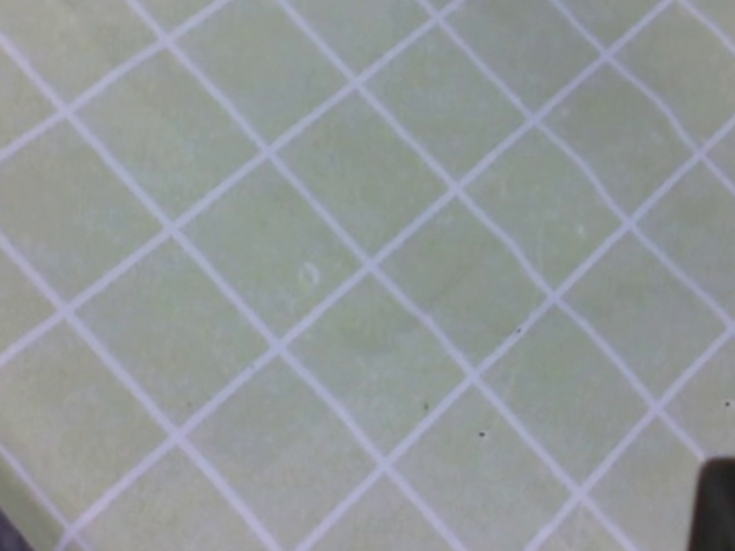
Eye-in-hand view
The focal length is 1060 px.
- estimated 3D distance, point [617, 367] to point [570, 424]: 2.6 centimeters
- camera range to point [367, 185]: 33.4 centimeters
- point [318, 13] z-depth: 34.5 centimeters
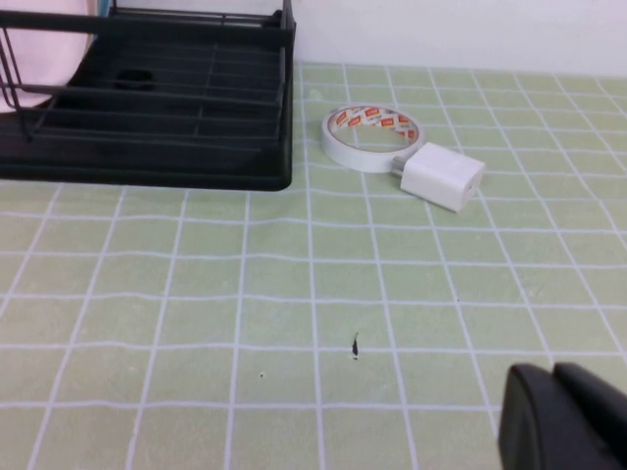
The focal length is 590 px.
- estimated 3D distance, point [218, 170] to point [111, 373]: 18.8 centimeters
- camera range to point [218, 170]: 46.2 centimeters
- point [461, 245] z-depth: 44.0 centimeters
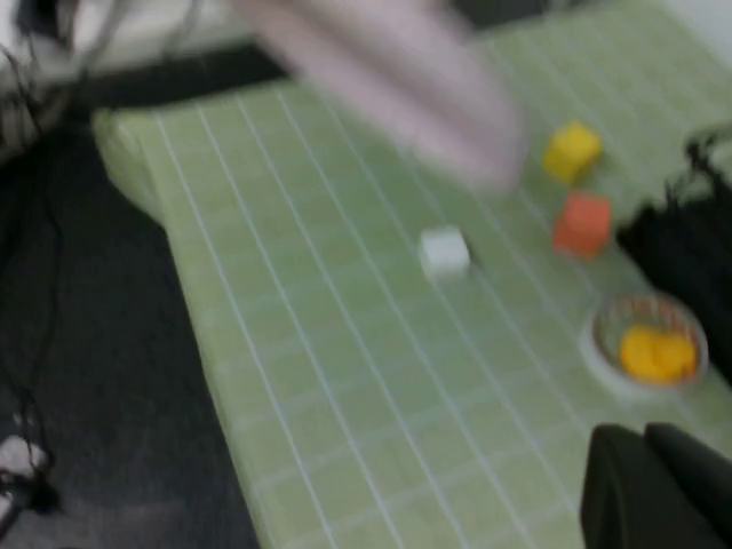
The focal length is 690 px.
- estimated 3D distance, point [239, 523] to point [727, 249]: 86.9 centimeters
- camera range to point [676, 203]: 57.1 centimeters
- point [566, 528] z-depth: 45.9 centimeters
